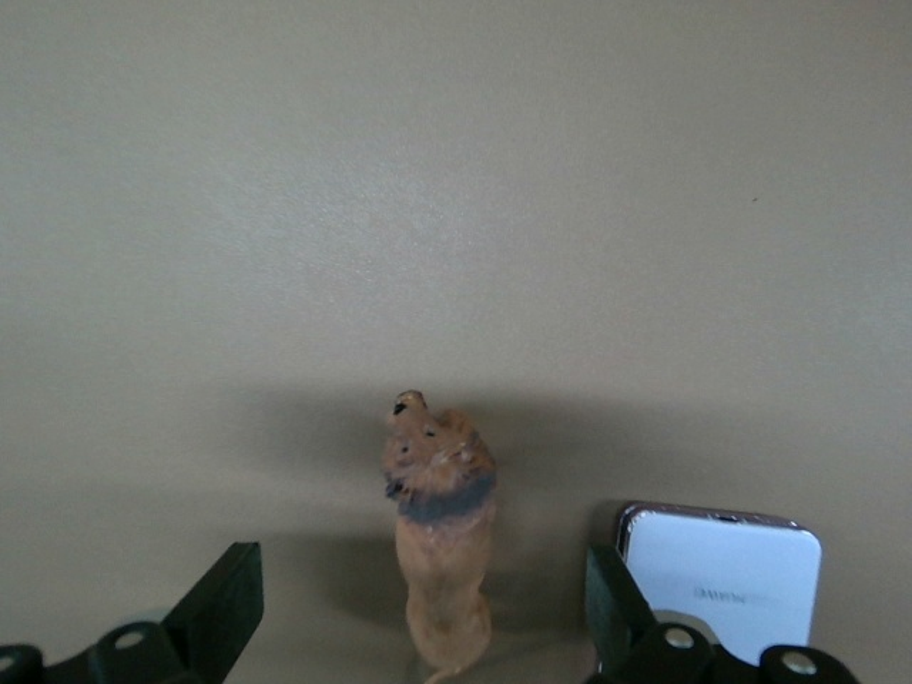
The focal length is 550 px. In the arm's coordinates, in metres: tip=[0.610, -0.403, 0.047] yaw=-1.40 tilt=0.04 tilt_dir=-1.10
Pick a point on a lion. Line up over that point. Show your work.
Lion: at (436, 549)
Going straight down, the gripper lands at: (426, 548)
Gap right in the picture ≈ 0.003 m
Gap up in the picture ≈ 0.000 m
Picture right, in the arm's axes = (cos(yaw), sin(yaw)) = (cos(-1.40), sin(-1.40)) = (0.170, -0.985)
Picture up, in the arm's axes = (-sin(yaw), cos(yaw)) = (0.985, 0.170)
Move = gap right · picture right + gap up · picture up = 0.003 · (0.170, -0.985) + 0.000 · (0.985, 0.170) = (0.001, -0.003) m
Target = tip + move = (0.610, -0.403) + (0.001, -0.003) = (0.611, -0.406) m
Distance to move = √(0.001² + (-0.003)²) = 0.003 m
Lined up to begin with (within 0.02 m)? 0.003 < 0.02, so yes
